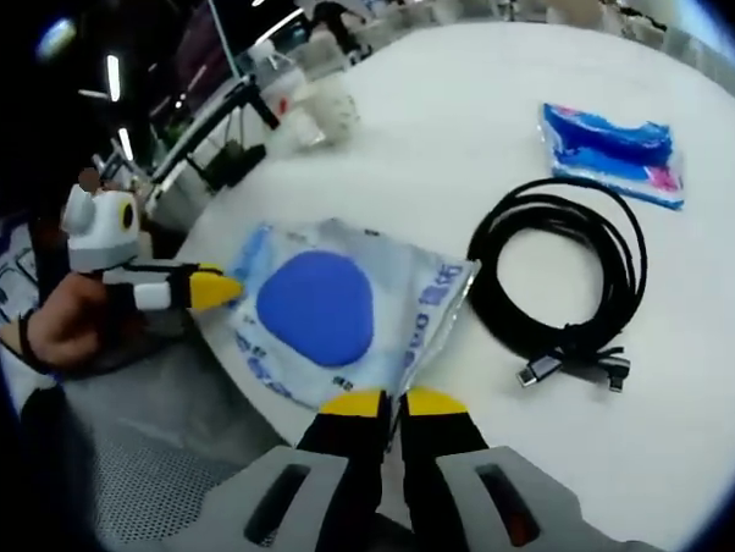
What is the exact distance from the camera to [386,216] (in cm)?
19.3

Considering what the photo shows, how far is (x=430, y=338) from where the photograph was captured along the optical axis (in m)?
0.113

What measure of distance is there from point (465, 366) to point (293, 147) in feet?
1.292

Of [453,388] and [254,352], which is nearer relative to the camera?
[453,388]

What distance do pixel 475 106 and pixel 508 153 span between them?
0.102 metres

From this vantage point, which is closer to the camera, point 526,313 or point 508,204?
point 526,313

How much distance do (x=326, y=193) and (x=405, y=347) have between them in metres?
0.180

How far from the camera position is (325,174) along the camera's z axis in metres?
0.269

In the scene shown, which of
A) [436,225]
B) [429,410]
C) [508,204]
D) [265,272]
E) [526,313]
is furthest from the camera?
[265,272]

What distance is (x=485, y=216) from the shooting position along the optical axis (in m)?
0.152

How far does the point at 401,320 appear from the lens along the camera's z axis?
0.137 m

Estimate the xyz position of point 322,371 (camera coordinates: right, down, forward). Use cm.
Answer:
(-2.8, 5.9, 15.0)

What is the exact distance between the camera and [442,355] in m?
0.126

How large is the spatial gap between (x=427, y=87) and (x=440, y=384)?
0.379m

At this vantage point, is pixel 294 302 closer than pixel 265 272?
Yes

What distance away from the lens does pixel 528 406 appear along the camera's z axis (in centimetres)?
9.3

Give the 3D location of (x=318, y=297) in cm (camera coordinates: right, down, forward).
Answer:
(-3.3, 1.4, 16.9)

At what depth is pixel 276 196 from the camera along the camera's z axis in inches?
11.76

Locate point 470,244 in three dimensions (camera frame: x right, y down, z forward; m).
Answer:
(0.062, -0.019, 0.148)

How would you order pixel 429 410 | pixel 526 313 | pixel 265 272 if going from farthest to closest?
pixel 265 272 > pixel 526 313 > pixel 429 410

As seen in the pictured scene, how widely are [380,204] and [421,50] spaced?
577 millimetres

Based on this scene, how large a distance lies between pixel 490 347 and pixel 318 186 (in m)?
0.228

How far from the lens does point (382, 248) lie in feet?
0.527
